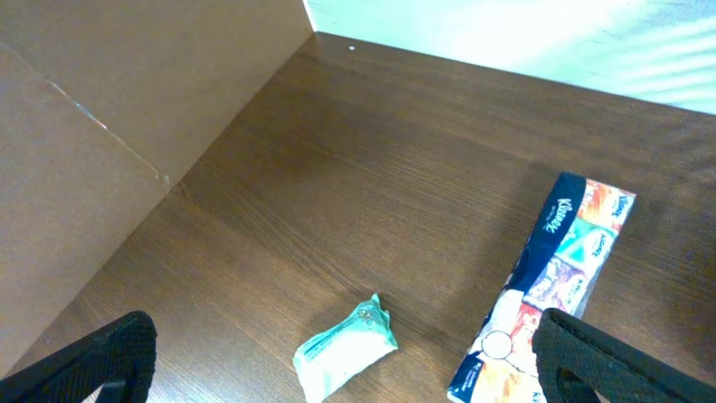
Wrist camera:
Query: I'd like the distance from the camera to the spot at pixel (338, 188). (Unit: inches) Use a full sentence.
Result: Measured from the camera, the spot at pixel (338, 188) is 20.8 inches away.
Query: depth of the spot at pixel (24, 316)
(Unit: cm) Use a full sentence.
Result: The spot at pixel (24, 316) is at a depth of 49.0 centimeters.
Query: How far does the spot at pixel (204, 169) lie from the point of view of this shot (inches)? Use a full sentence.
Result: The spot at pixel (204, 169) has a depth from the camera of 24.2 inches.
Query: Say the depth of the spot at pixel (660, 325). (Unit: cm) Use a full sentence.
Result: From where the picture was taken, the spot at pixel (660, 325) is about 35.2 centimeters away.
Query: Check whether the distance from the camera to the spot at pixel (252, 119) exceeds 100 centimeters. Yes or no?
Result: no
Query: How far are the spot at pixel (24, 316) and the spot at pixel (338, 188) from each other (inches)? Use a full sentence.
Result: The real-world distance between the spot at pixel (24, 316) and the spot at pixel (338, 188) is approximately 18.2 inches.
